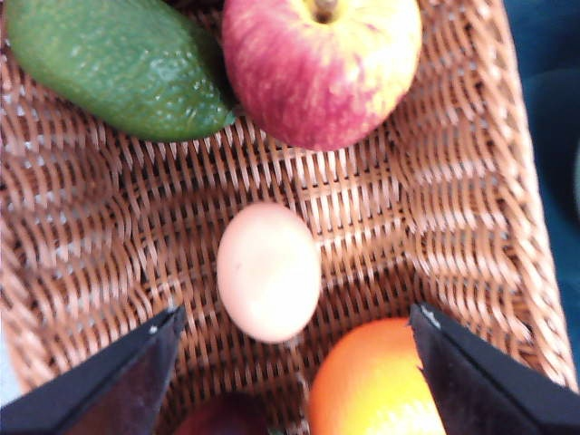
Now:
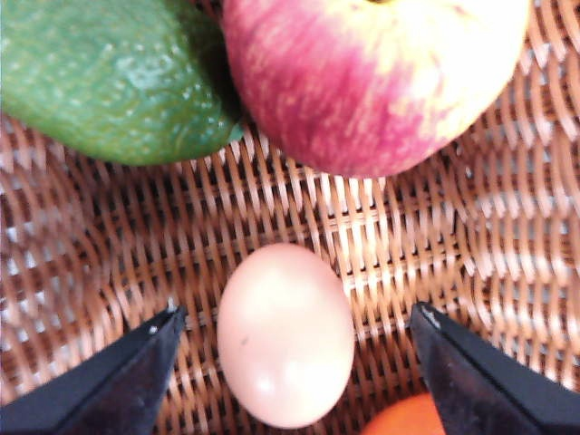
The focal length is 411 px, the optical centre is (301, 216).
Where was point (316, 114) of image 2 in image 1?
[284, 95]
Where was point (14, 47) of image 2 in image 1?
[82, 52]
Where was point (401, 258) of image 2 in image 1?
[360, 221]
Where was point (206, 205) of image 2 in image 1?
[206, 180]
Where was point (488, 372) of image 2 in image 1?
on the gripper
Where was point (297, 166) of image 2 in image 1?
[277, 148]
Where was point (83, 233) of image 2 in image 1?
[112, 198]
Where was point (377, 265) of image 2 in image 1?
[341, 227]
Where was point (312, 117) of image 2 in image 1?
[281, 97]
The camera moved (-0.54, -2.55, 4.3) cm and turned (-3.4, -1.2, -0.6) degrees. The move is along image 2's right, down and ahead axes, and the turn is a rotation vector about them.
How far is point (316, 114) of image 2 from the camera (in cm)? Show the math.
Same point in image 1: (284, 95)
Lens distortion: small
Corrected for the turn = (284, 95) rotated by (3.4, 1.2, 0.6) degrees = (294, 68)
Disparity in y = 68 - 114 = -46 px
Pixels from centre = 68 - 216 = -148 px
Depth = (focal length · move down - pixels from centre · move ahead) / disparity = (411 · (-2.55) - (-148) · 4.3) / (-46) = (-1048.05 - (-636.4)) / (-46) = -411.65 / (-46) = 8.9 cm
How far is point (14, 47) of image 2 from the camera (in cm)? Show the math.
Same point in image 1: (82, 52)
Lens distortion: small
Corrected for the turn = (82, 52) rotated by (3.4, 1.2, 0.6) degrees = (89, 23)
Disparity in x = 89 - 14 = 75 px
Pixels from centre = 89 - 301 = -212 px
Depth = (focal length · move right - pixels from centre · move ahead) / disparity = (411 · (-0.54) - (-212) · 4.3) / 75 = (-221.94 - (-911.6)) / 75 = 689.66 / 75 = 9.2 cm
